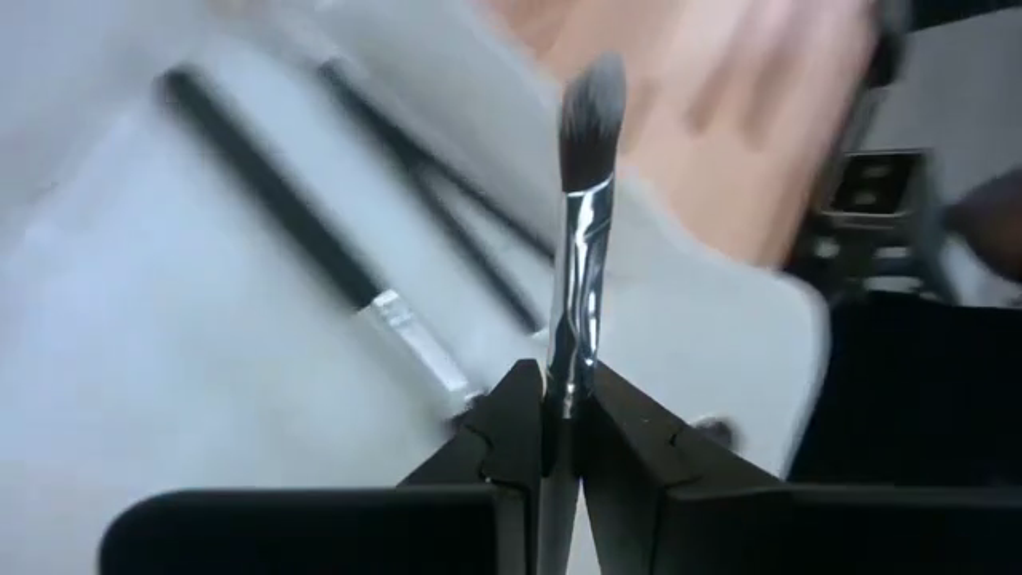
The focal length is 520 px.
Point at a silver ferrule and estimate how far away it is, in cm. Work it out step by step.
Pixel: (583, 245)
Opposite edges: (565, 417), (588, 188)
Size in the image = √((588 − 565)² + (417 − 188)²) = 230 px
Physical size ≈ 3.8 cm
Distance from the camera = focal length × physical size ÷ size in the image = 520 × 3.8 ÷ 230 = 8.6 cm
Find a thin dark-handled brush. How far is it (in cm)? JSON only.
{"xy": [586, 197], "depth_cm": 8.3}
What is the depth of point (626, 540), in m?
0.069
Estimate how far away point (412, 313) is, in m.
0.166
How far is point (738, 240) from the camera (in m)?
0.268
